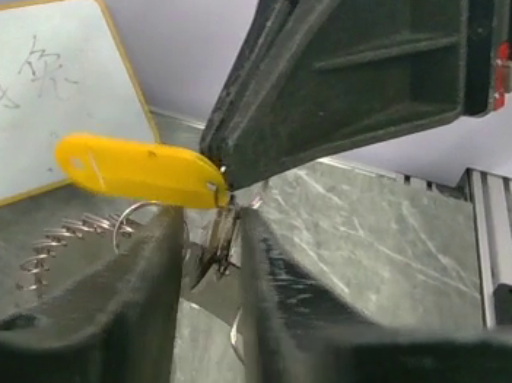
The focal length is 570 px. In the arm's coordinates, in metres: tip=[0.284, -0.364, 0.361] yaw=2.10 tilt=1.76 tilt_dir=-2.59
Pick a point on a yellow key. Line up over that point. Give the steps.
Yellow key: pixel (169, 175)
Spot straight below the gripper: (239, 225)
Error right in the picture ≈ -0.020 m
Error up in the picture ≈ 0.002 m
Picture right, in the arm's axes = (cos(yaw), sin(yaw)) = (cos(2.10), sin(2.10)) = (-0.505, 0.863)
Picture up, in the arm's axes = (-sin(yaw), cos(yaw)) = (-0.863, -0.505)
Move = error right × picture right + error up × picture up = -0.020 × (-0.505, 0.863) + 0.002 × (-0.863, -0.505) = (0.008, -0.018) m
New position = tip + move = (0.284, -0.364) + (0.008, -0.018) = (0.292, -0.382) m
Length of the move = √(0.008² + (-0.018)²) = 0.01970 m
Lined up before moving (within 0.02 m)? 0.01970 < 0.02, so yes
